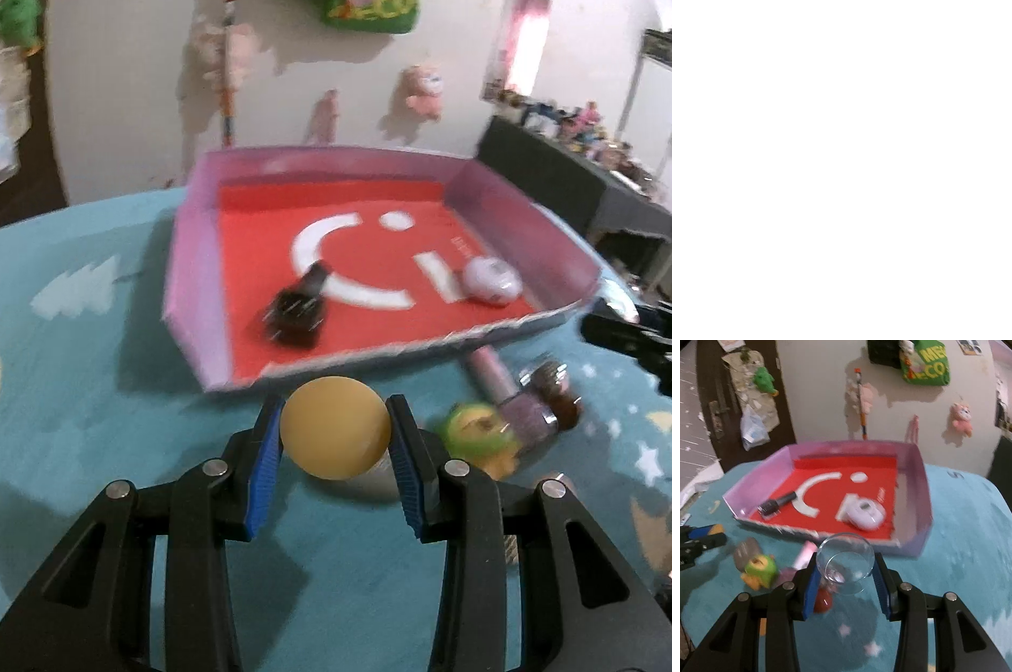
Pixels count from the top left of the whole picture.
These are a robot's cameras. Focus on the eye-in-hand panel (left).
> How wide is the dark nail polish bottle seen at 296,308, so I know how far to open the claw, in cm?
3.3cm
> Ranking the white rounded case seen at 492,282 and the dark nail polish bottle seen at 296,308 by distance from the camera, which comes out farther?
the white rounded case
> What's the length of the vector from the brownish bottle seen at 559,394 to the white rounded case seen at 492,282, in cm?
10.5cm
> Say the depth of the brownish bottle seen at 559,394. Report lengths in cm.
17.8cm
